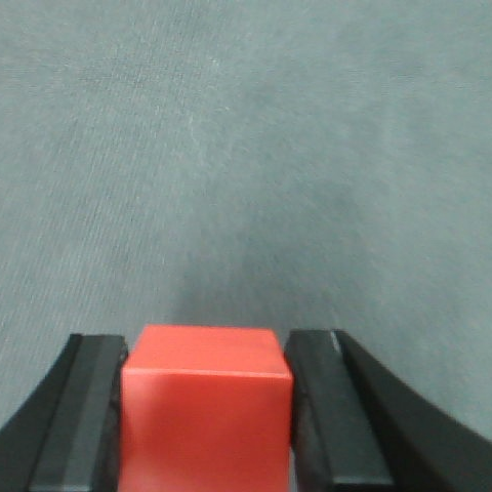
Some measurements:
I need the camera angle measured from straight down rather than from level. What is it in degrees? 21 degrees
